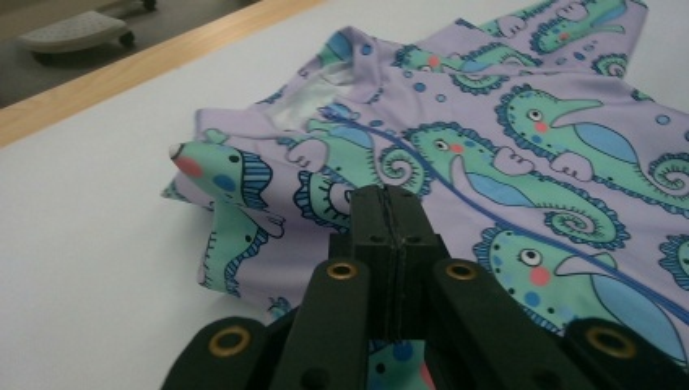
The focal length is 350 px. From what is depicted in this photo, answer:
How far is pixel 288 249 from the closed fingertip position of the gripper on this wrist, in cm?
5.7

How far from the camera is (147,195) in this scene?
0.209 meters

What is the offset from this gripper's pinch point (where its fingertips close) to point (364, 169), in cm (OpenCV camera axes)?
(0.1, -2.1, 8.1)

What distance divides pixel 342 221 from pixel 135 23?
196.2 cm

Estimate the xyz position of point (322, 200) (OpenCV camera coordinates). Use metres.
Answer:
(-0.008, 0.002, 0.133)

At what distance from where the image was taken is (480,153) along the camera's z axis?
0.206 metres

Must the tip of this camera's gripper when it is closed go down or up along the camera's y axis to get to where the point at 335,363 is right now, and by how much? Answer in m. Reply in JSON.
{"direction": "down", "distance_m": 0.017}

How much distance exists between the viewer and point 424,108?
0.767 ft

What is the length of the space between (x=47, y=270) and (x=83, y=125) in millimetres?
120

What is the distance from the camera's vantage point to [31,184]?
221mm

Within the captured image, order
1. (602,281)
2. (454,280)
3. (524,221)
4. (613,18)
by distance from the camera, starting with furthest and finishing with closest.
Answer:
1. (613,18)
2. (524,221)
3. (602,281)
4. (454,280)

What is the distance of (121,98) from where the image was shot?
27.3 cm

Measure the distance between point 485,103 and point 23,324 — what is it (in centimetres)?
28.0

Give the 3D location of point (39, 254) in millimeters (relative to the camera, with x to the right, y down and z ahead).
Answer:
(-164, 32, 188)

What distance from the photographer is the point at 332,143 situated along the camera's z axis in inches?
8.06

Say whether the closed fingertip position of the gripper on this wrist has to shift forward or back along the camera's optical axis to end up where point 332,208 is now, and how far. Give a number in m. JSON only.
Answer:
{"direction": "forward", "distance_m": 0.021}

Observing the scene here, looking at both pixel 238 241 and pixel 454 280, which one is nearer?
pixel 454 280

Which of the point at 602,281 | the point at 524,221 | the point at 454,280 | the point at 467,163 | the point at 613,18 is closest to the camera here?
the point at 454,280

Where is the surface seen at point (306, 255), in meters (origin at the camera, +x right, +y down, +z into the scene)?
(-0.017, 0.026, 0.153)

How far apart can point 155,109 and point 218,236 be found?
15.5 cm

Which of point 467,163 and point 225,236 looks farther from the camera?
point 467,163

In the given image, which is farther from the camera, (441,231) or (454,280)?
(441,231)

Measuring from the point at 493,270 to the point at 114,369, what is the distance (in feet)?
0.566

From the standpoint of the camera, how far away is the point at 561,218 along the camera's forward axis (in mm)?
175

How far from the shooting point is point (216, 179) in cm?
12.6

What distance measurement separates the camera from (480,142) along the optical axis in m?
0.213

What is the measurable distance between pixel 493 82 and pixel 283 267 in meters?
0.186
